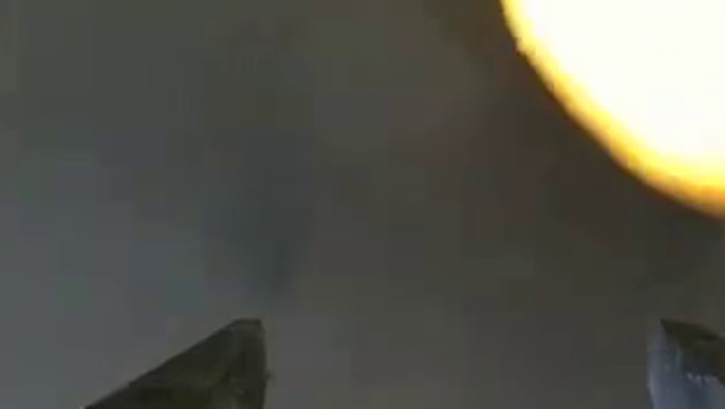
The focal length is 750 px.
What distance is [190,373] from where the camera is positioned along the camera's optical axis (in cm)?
8.7

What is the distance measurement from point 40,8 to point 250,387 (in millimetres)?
63

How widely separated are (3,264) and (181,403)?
59mm

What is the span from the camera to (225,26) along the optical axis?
0.111 metres

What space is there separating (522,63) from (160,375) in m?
0.067

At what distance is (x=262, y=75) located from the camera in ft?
0.371

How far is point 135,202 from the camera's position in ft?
0.389

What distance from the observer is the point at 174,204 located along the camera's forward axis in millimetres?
119

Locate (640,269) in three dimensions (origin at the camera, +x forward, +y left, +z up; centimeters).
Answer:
(12.0, -4.6, -1.1)

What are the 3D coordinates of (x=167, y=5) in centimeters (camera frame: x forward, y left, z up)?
(11.1, 2.8, 2.9)

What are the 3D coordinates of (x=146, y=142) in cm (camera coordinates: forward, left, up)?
(11.6, 3.3, 0.9)

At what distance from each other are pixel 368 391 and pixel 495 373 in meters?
0.022

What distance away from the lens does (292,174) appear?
0.117 m

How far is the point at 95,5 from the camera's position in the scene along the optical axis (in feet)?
0.364

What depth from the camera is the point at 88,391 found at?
0.127 m

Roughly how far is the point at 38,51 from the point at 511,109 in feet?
0.233

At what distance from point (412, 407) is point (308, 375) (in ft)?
0.061

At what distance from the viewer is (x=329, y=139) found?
116mm
